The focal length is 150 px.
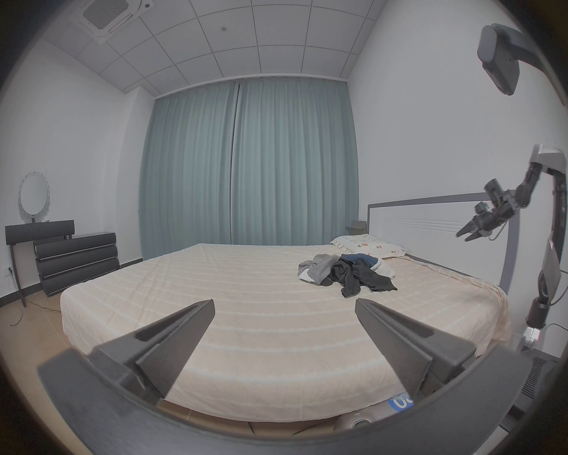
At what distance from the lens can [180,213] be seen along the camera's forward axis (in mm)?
1920

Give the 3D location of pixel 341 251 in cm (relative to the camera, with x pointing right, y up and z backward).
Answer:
(52.2, -21.4, -131.8)

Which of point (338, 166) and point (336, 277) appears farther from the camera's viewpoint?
point (338, 166)

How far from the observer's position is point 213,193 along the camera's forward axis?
6.232ft

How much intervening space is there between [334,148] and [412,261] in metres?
1.671

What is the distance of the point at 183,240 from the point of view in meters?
1.948

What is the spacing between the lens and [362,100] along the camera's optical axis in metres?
1.484

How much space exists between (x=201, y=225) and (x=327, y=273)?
1826mm

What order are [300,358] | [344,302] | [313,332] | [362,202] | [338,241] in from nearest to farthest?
[300,358]
[313,332]
[344,302]
[338,241]
[362,202]

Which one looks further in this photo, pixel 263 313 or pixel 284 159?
pixel 284 159

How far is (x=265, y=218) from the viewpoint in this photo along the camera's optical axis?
6.347ft

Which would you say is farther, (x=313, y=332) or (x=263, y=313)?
(x=263, y=313)

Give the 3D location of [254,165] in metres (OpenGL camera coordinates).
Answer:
(-0.376, 0.795, -1.879)

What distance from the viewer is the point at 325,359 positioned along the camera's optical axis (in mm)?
277

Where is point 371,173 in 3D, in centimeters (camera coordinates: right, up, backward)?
(102.1, 62.0, -156.9)

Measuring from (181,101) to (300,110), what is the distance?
1978mm

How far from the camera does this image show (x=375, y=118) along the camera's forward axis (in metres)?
1.318

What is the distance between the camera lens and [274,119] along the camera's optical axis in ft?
6.015

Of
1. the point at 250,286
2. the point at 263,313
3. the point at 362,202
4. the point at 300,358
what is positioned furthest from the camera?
the point at 362,202

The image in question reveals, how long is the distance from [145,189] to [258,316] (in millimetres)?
2721

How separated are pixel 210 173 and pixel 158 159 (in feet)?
3.378

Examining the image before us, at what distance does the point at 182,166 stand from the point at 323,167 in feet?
6.476

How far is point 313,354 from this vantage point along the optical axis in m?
0.296
